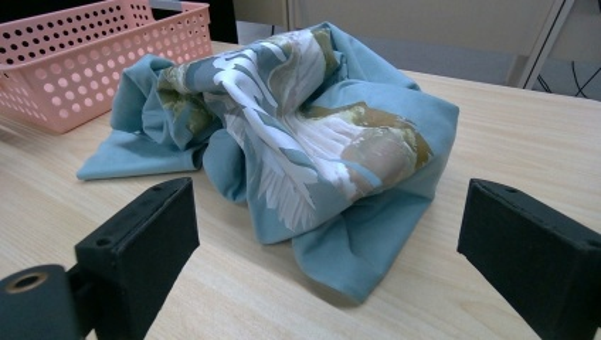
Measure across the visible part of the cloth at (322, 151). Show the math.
Real span ≈ 20.8 cm
Edges: (182, 64), (421, 212)
Span in pixels = √((421 - 182)² + (212 - 64)²) = 281 px
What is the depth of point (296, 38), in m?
0.226
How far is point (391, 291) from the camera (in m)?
0.197
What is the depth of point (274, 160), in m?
0.206
